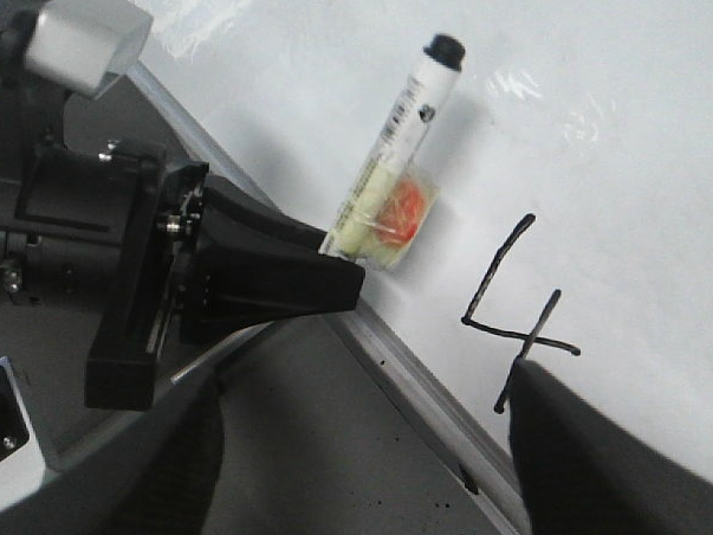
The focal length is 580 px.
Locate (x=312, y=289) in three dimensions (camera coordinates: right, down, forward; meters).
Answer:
(-0.017, 0.009, 0.232)

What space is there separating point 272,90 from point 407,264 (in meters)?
0.148

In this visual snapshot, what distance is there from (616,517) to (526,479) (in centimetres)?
3.3

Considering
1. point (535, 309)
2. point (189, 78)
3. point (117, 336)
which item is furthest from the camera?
point (189, 78)

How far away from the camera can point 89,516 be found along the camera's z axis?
0.221ft

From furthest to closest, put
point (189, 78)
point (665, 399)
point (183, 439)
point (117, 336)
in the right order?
1. point (189, 78)
2. point (665, 399)
3. point (117, 336)
4. point (183, 439)

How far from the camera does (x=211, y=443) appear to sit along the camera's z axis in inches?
4.13

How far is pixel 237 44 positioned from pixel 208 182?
0.181 metres

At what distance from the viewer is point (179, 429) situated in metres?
0.089

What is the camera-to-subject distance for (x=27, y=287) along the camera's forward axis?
205 millimetres

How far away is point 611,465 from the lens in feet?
0.251

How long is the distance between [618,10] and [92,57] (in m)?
0.175

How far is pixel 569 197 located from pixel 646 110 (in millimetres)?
39

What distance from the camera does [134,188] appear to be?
0.203 metres

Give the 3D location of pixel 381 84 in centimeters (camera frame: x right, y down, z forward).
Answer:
(1.2, -8.9, 28.1)

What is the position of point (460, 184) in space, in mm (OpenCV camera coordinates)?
(46, -37, 253)

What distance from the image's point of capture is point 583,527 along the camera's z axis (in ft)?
0.270

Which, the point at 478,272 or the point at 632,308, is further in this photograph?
the point at 478,272

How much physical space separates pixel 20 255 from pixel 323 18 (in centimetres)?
19.4

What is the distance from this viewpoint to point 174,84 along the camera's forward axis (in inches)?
17.38

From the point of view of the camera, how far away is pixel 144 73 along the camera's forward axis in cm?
47.6

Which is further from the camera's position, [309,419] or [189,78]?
[309,419]

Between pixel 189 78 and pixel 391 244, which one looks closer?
pixel 391 244
